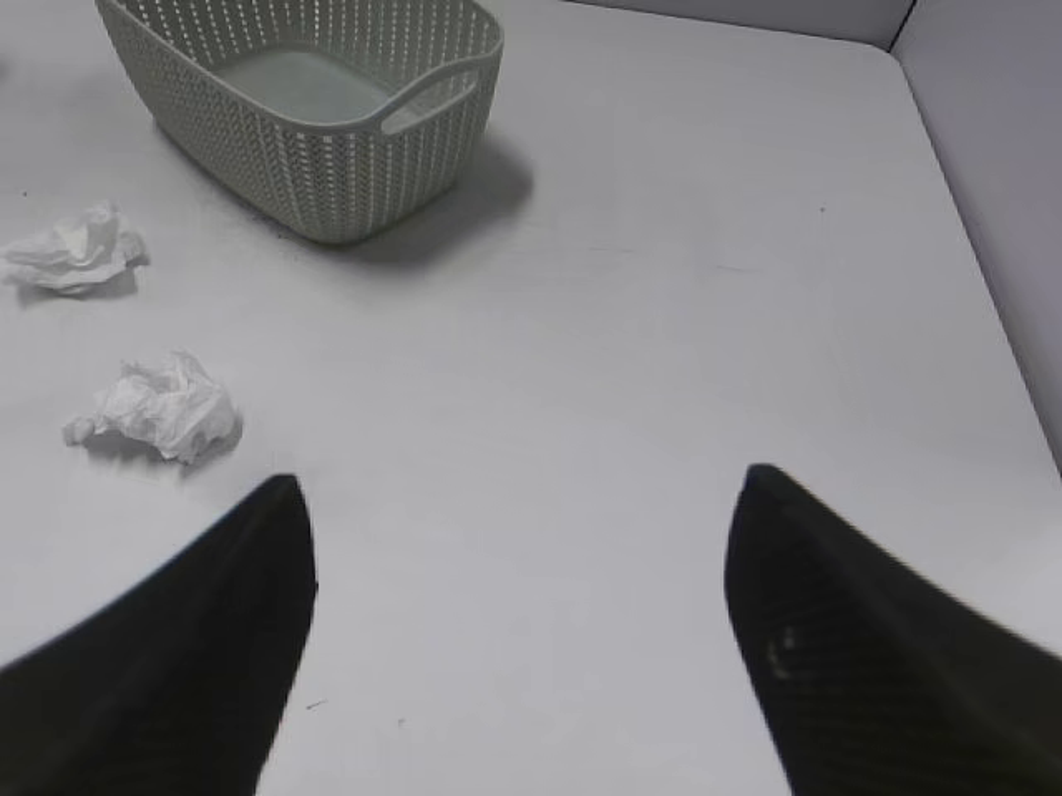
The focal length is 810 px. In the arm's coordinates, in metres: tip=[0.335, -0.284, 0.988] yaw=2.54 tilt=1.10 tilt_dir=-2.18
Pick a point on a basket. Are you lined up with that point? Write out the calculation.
Basket: pixel (316, 143)
Where the gripper would land if lowered vertically: below the image
Offset right in the image ≈ -0.089 m
Offset up in the image ≈ 0.259 m
Image right, in the arm's axes = (cos(yaw), sin(yaw)) = (cos(2.54), sin(2.54)) = (-0.824, 0.566)
Image up, in the arm's axes = (-sin(yaw), cos(yaw)) = (-0.566, -0.824)
Move = offset right * image right + offset up * image up = -0.089 * (-0.824, 0.566) + 0.259 * (-0.566, -0.824) = (-0.073, -0.264) m
Goal = tip + move = (0.335, -0.284) + (-0.073, -0.264) = (0.262, -0.548) m
Length of the move = sqrt((-0.073)^2 + (-0.264)^2) = 0.274 m
Lined up (within 0.02 m)? 0.274 >= 0.02, so no
